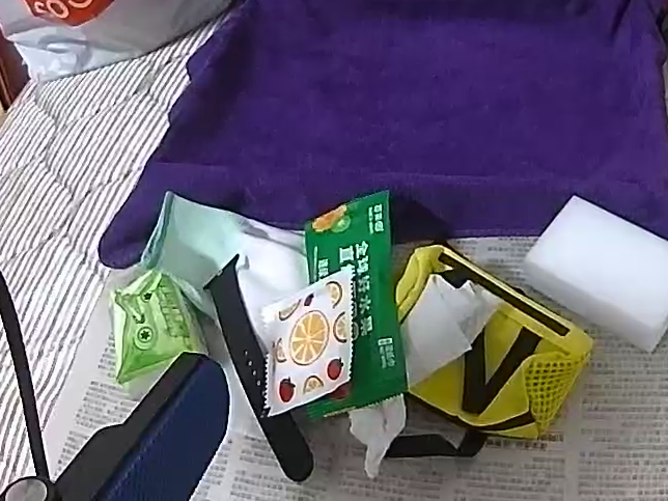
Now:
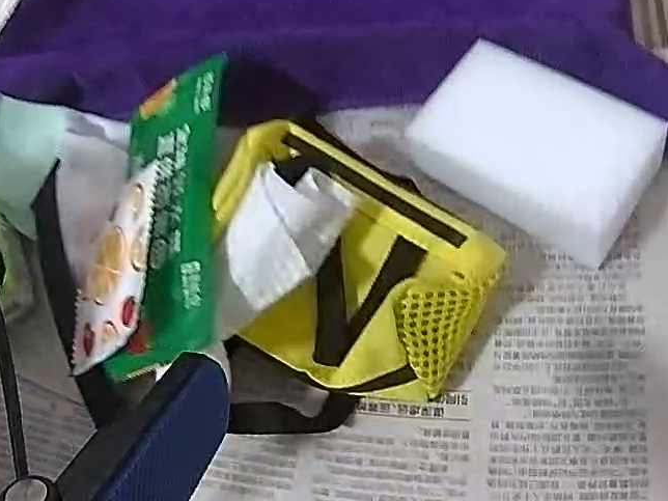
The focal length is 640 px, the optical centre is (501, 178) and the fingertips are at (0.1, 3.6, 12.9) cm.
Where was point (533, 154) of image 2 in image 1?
[612, 276]
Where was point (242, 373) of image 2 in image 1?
[412, 414]
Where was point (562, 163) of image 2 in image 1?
[629, 282]
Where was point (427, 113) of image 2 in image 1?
[539, 246]
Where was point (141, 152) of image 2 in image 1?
[323, 257]
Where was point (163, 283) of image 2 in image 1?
[361, 352]
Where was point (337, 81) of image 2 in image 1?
[463, 216]
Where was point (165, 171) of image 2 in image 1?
[351, 273]
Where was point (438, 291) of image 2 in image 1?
[552, 363]
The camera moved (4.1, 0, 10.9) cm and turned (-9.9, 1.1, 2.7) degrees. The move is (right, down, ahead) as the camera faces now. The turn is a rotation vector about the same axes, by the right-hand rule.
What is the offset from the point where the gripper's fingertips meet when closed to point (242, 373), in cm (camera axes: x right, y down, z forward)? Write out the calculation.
Match in image 1: (412, 414)
Lens distortion: too large to triangulate
Estimated depth: about 19.8 cm
Right of the camera: about -8.8 cm
Down from the camera: about 6.7 cm
Offset = (right, down, depth) - fingertips = (-8.8, 6.7, 19.8) - (0.1, 3.6, 12.9) = (-8.9, 3.1, 6.9) cm
Between the fingers? no
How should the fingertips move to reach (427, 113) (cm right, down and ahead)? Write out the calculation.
Match in image 1: (539, 246)
Lens distortion: small
Corrected for the turn = (539, 246) rotated by (9.9, -1.1, -2.7) degrees = (527, 134)
Shift in x = 527 - 427 = 100 px
Pixels from centre = 527 - 501 = 26 px
Depth = (focal length * move right - pixels from centre * move ahead) / shift = (640 * 4.1 - 26 * 10.9) / 100 = (2624 - 283.4) / 100 = 2340.6 / 100 = 23.4 cm
Right of the camera = (x - centre x) * depth / focal length = (427 - 501) * 23.4 / 640 = -2.7 cm
Down from the camera = (y - centre y) * depth / focal length = (113 - 178) * 23.4 / 640 = -2.4 cm
Offset = (right, down, depth) - fingertips = (-2.7, -2.4, 23.4) - (0.1, 3.6, 12.9) = (-2.8, -6.0, 10.5) cm
Between the fingers? no
